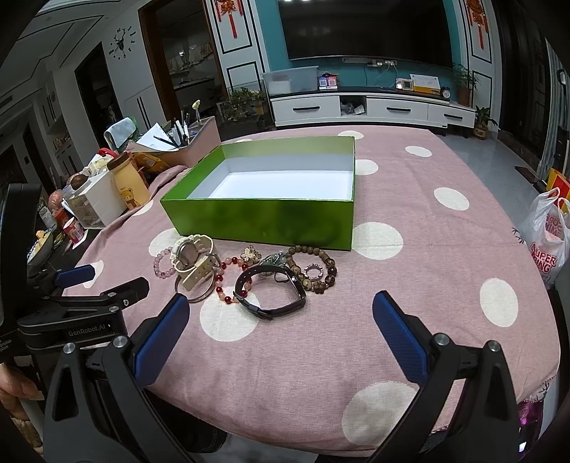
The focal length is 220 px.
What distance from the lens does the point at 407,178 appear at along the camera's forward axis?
0.354 metres

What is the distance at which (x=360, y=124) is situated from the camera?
5.668ft

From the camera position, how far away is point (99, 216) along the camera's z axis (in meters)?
0.398

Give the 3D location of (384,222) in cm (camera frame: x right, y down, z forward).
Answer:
(14.3, -1.2, 28.4)

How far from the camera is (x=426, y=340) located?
0.063 meters

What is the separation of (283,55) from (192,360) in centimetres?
230.9

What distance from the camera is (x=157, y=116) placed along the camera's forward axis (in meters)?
2.185

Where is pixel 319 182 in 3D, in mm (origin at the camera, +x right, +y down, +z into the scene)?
(67, -88, 383)

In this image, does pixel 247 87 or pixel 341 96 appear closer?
pixel 341 96

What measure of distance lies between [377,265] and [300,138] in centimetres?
26.4

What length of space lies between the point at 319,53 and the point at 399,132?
1664 millimetres

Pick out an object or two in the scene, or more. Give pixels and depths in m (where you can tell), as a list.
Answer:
- dark watch (274,292): 0.235 m
- brown bead bracelet (314,267)
- plastic bag (547,235)

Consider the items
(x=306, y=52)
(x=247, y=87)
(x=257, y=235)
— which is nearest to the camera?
(x=257, y=235)

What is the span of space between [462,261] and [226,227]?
0.318 meters

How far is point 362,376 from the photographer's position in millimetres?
151

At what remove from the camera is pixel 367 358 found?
16.3 cm

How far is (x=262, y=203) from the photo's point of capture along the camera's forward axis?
0.797 ft

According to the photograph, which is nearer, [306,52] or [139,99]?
[306,52]
